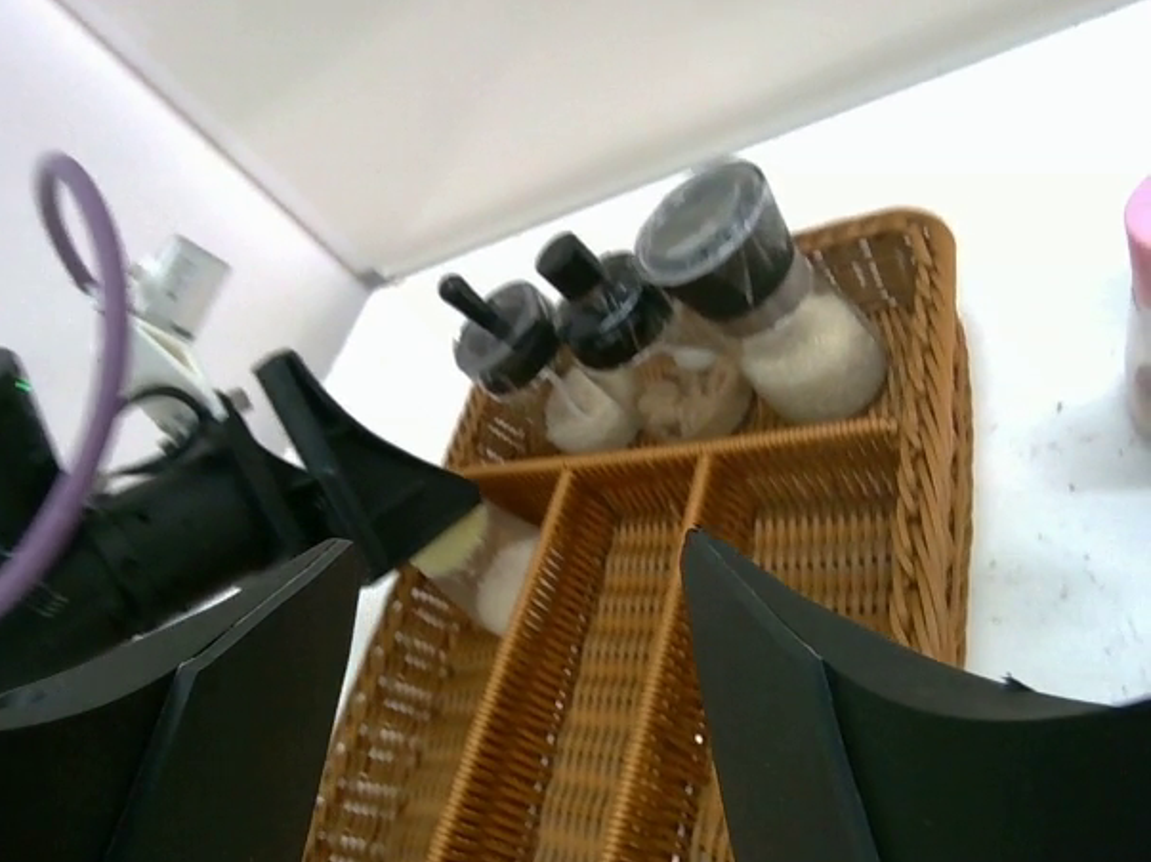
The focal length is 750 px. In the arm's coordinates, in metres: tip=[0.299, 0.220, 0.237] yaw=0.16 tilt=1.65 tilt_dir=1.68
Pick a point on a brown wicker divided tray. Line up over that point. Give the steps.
Brown wicker divided tray: pixel (525, 767)
Going straight down, the gripper lands at: (888, 838)
Offset right in the picture ≈ -0.149 m
Offset up in the picture ≈ 0.056 m
Picture right, in the arm's axes = (cos(yaw), sin(yaw)) = (cos(0.16), sin(0.16)) = (0.987, 0.159)
Picture up, in the arm's axes = (-sin(yaw), cos(yaw)) = (-0.159, 0.987)
Move = offset right × picture right + offset up × picture up = -0.149 × (0.987, 0.159) + 0.056 × (-0.159, 0.987) = (-0.156, 0.032) m
Goal = tip + move = (0.299, 0.220) + (-0.156, 0.032) = (0.143, 0.252) m
Distance to move = √((-0.156)² + 0.032²) = 0.159 m
Lined up before the move (within 0.02 m)? 0.159 ≥ 0.02, so no
